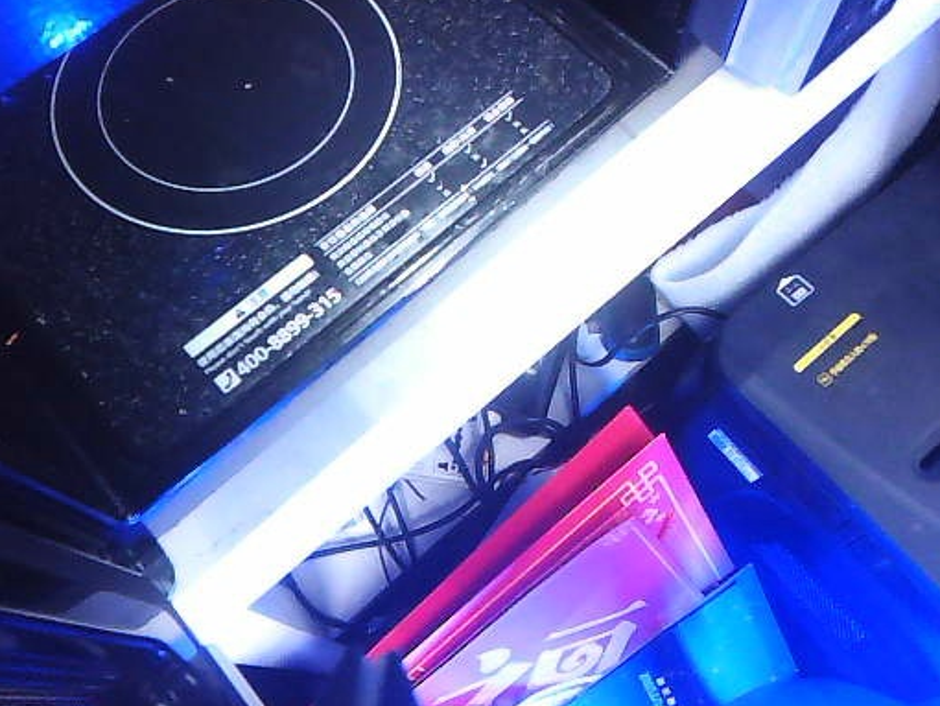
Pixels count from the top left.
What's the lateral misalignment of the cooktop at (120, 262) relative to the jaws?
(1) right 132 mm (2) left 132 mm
(2)
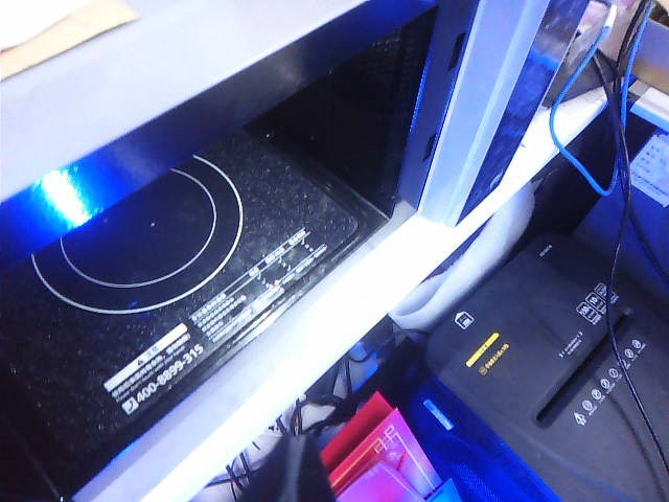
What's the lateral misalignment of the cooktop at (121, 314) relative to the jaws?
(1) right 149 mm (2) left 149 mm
(2)
